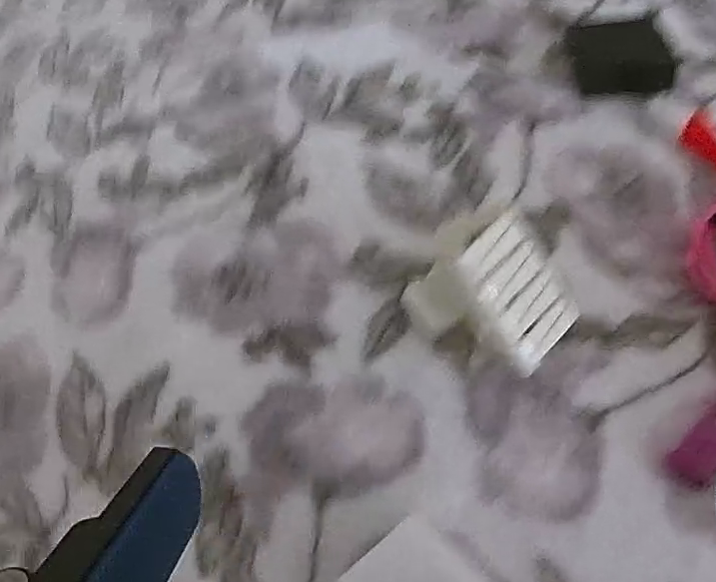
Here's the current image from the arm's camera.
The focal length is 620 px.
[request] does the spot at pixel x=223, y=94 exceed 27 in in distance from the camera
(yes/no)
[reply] no
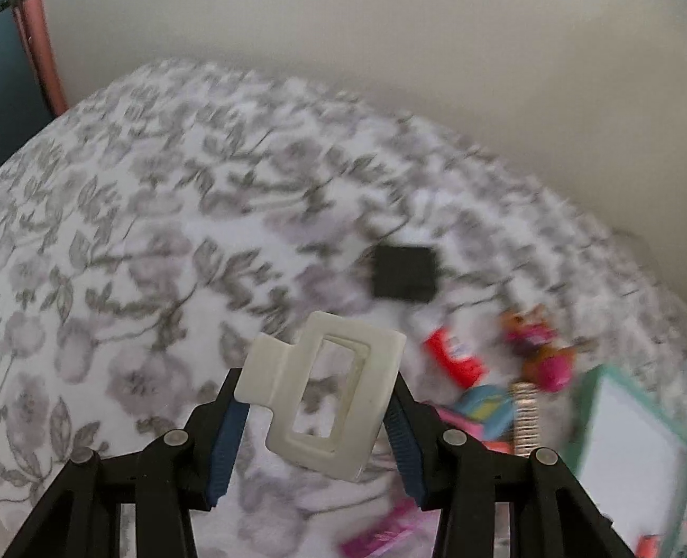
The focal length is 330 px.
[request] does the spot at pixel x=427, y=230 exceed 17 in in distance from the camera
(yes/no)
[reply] no
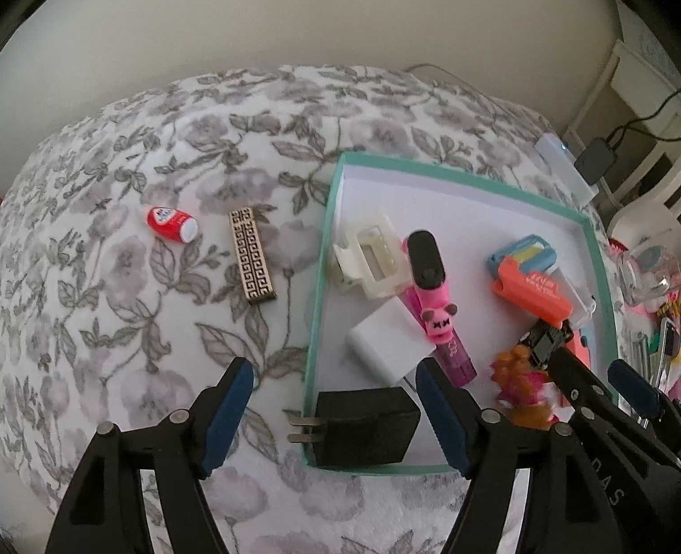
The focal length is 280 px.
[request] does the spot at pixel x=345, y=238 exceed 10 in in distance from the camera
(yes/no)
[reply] no
